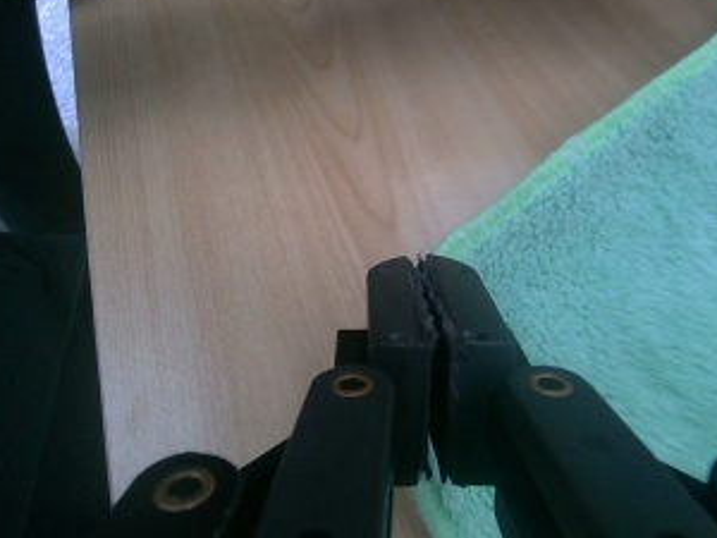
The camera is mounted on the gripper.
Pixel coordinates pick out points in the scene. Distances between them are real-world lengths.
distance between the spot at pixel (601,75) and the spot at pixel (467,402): 17.3 cm
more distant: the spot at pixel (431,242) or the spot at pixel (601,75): the spot at pixel (601,75)
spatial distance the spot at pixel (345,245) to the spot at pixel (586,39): 13.4 cm
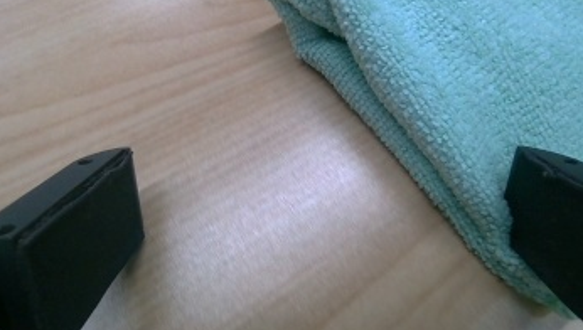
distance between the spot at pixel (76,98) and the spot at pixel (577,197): 12.9 cm
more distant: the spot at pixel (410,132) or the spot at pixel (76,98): the spot at pixel (76,98)
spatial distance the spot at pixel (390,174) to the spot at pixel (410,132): 1.8 cm
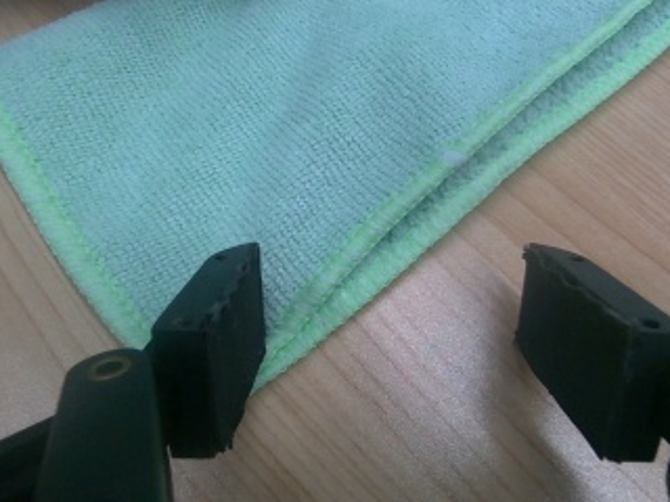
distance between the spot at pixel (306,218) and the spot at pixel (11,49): 11.4 cm
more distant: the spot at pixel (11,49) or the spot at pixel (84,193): the spot at pixel (11,49)
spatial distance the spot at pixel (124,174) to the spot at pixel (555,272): 11.0 cm
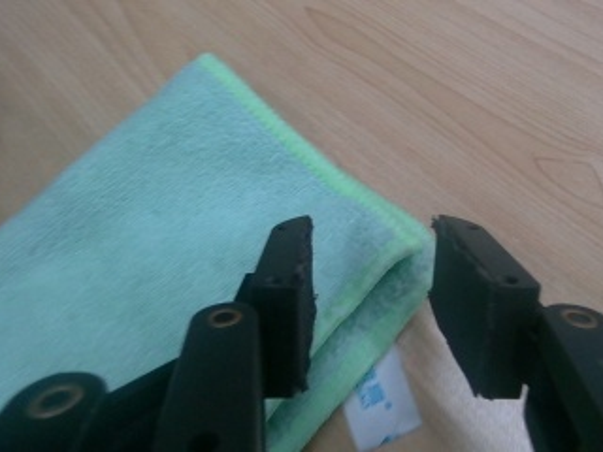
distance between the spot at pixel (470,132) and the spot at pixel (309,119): 6.4 cm
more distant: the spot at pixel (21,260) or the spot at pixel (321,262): the spot at pixel (21,260)
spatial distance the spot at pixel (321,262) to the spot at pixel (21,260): 11.0 cm
